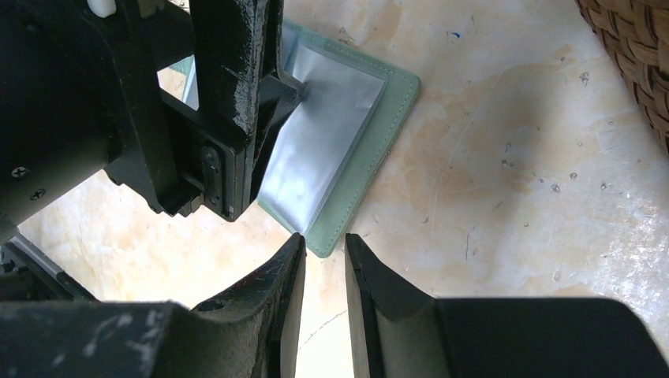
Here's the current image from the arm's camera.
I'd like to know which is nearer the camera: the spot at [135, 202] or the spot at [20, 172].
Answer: The spot at [20, 172].
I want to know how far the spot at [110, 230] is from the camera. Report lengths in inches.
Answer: 12.9 inches.
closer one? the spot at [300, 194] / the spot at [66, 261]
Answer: The spot at [300, 194].
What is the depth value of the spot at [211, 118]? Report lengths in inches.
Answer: 4.3 inches.
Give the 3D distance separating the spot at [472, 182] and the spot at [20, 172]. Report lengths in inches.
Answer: 6.0 inches.
